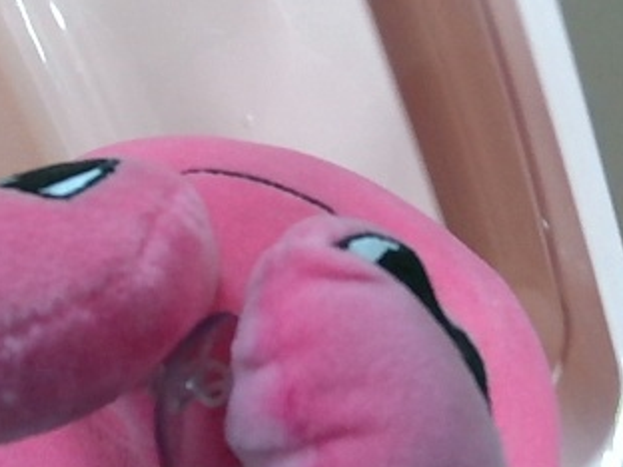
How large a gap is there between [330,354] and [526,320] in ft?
0.305

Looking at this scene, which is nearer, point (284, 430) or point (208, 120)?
point (284, 430)

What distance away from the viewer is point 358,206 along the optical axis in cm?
17.4

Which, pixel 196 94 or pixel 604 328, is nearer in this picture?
pixel 604 328

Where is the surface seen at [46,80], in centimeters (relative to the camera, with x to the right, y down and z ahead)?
(-13.1, -7.5, 37.6)

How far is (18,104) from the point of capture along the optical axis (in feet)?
1.238

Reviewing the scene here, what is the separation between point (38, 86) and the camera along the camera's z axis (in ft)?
1.235

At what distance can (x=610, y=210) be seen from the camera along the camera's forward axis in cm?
26.2

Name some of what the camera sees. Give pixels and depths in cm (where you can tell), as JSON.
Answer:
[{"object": "box", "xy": [576, 298], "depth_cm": 29.0}, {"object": "toy", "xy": [218, 418]}]

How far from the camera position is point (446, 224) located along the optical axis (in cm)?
40.8

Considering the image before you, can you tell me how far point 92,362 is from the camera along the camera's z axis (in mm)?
104

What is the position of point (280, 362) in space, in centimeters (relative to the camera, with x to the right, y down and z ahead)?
(-0.4, 1.7, 10.5)

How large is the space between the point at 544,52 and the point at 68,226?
180 millimetres

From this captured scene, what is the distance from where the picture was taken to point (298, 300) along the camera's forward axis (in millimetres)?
108

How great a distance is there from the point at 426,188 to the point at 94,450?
0.944 ft

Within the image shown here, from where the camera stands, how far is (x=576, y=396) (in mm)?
308

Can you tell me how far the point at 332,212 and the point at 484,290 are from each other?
0.039m

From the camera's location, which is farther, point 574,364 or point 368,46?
point 368,46
